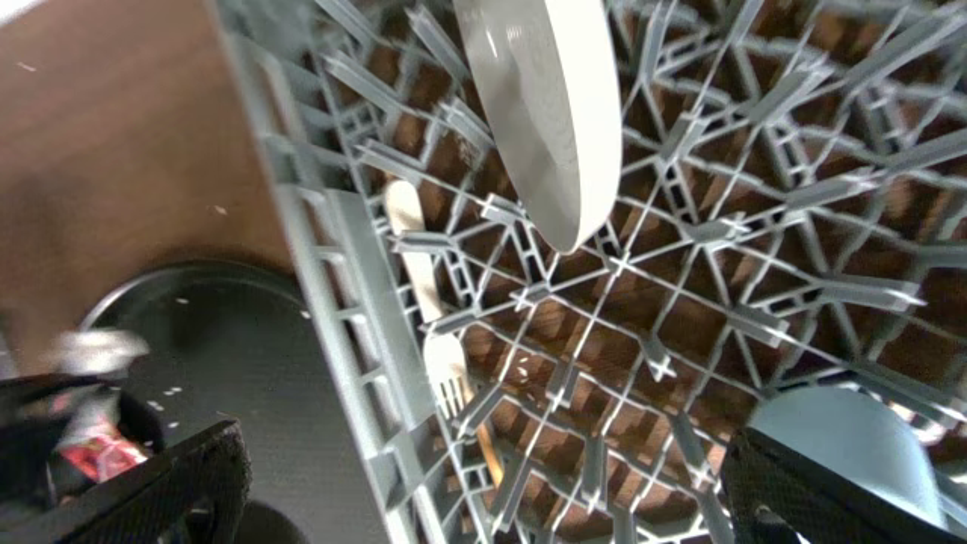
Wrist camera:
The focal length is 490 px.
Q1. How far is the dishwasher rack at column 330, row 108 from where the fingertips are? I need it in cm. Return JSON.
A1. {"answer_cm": 32}

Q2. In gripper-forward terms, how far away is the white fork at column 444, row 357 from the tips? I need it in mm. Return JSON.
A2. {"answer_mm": 207}

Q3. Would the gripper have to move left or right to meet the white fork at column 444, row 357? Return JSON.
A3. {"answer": "left"}

